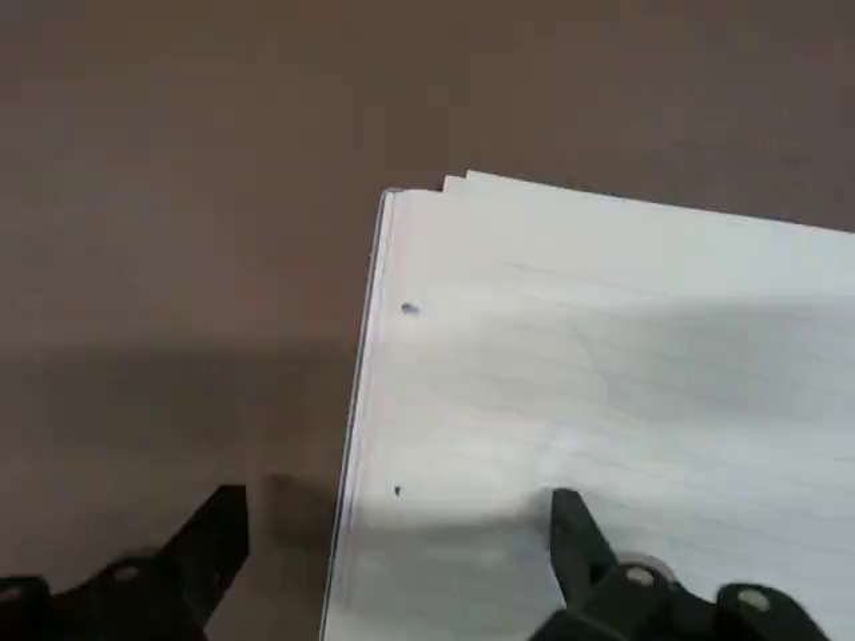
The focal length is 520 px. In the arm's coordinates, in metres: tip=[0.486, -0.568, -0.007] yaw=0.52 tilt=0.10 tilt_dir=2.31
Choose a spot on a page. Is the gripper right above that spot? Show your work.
Page: pixel (603, 373)
Where the gripper would land: (402, 495)
Gap right in the picture: about 0.057 m
Gap up in the picture: about 0.039 m
Picture right, in the arm's axes = (cos(yaw), sin(yaw)) = (cos(0.52), sin(0.52)) = (0.868, 0.497)
Picture up, in the arm's axes = (-sin(yaw), cos(yaw)) = (-0.497, 0.868)
Move = gap right * picture right + gap up * picture up = 0.057 * (0.868, 0.497) + 0.039 * (-0.497, 0.868) = (0.030, 0.062) m
New position = tip + move = (0.486, -0.568) + (0.030, 0.062) = (0.516, -0.506) m
Length of the move = sqrt(0.030^2 + 0.062^2) = 0.069 m
Lined up (within 0.02 m)? 0.069 >= 0.02, so no
